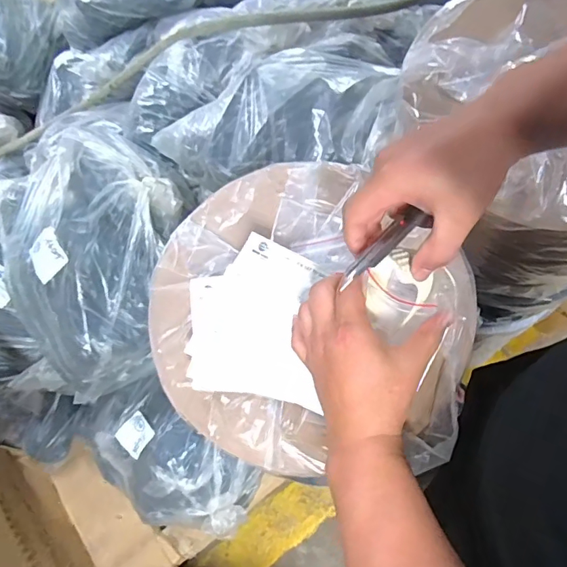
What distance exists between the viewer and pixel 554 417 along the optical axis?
279mm

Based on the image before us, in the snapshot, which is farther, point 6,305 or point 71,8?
point 71,8

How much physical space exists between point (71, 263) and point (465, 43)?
2.196 ft

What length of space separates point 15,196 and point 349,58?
2.098 ft

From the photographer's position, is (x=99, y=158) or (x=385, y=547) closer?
(x=385, y=547)

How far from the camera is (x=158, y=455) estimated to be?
93.7cm

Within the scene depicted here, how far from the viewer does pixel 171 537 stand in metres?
1.055

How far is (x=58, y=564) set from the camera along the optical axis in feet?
3.165

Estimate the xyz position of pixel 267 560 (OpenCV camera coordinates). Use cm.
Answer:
(-3.4, 63.6, 108.9)

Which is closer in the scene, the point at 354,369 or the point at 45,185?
the point at 354,369

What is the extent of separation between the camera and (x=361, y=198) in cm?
33.5

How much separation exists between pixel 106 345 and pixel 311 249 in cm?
51.7

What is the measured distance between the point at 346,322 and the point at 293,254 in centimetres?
13.2

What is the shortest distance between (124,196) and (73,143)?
12.9 cm

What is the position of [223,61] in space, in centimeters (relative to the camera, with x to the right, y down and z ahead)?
(-10.2, -39.8, 90.5)

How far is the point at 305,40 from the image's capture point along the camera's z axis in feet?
3.104

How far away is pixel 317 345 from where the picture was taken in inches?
14.73

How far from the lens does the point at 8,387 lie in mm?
972

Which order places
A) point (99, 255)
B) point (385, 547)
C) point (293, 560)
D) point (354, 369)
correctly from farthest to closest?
1. point (293, 560)
2. point (99, 255)
3. point (354, 369)
4. point (385, 547)

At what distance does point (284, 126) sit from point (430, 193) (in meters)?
0.475

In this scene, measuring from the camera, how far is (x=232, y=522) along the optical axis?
0.930m

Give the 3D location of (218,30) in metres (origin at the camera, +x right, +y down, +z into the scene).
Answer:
(-0.112, -0.457, 0.916)

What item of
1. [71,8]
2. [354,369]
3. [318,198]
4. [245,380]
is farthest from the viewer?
[71,8]
